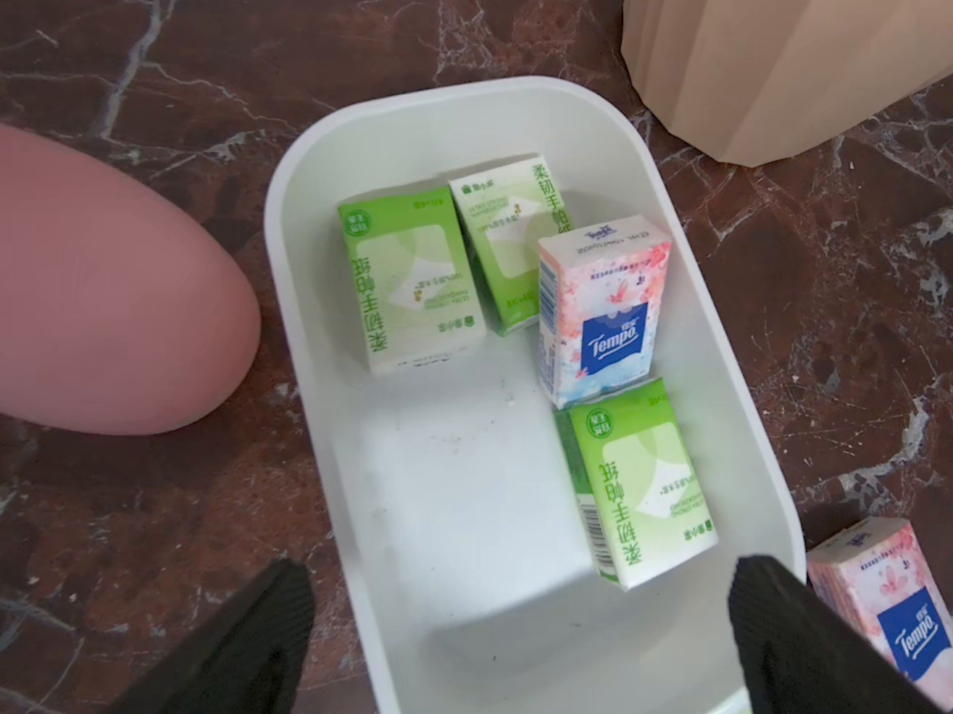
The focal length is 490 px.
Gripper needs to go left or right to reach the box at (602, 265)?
right
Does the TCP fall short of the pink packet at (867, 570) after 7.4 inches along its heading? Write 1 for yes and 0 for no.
0
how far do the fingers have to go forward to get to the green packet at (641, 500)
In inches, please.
3.7 inches
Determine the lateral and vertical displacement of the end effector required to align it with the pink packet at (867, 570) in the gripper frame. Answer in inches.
6.7 inches to the right; 5.0 inches down
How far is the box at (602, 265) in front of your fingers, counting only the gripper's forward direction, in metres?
0.118 metres
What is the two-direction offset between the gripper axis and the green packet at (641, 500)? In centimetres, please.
5.4 centimetres to the right; 8.2 centimetres down
